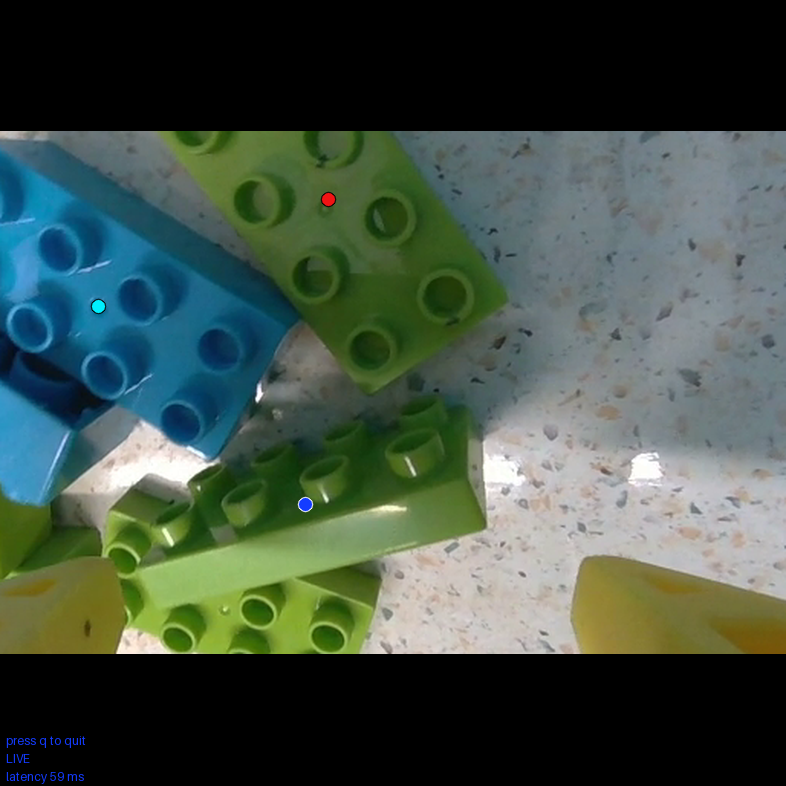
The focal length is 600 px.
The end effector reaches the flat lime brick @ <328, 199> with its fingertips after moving 0.3 centimetres left, 5.2 centimetres up and 3.6 centimetres forward.
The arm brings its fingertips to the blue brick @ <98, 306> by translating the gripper 4.4 centimetres left, 3.4 centimetres up and 3.2 centimetres forward.
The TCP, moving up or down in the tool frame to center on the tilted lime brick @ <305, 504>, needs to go 0.5 centimetres up.
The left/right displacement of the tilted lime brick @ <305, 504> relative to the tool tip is 0.7 centimetres left.
